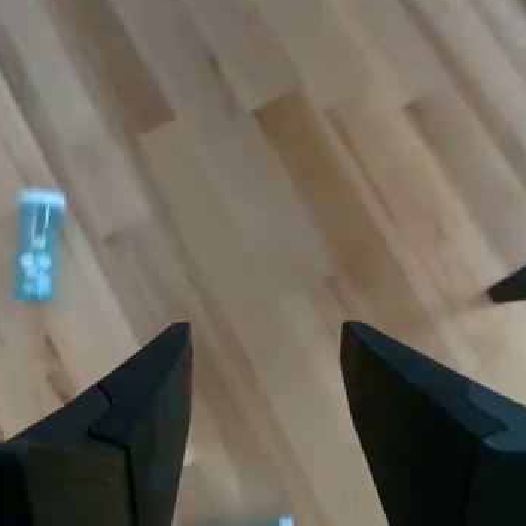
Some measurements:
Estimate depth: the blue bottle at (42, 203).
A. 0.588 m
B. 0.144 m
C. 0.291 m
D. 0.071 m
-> C
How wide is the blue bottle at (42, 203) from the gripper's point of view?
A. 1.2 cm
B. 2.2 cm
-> B
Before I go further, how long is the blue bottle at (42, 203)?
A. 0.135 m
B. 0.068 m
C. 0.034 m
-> B
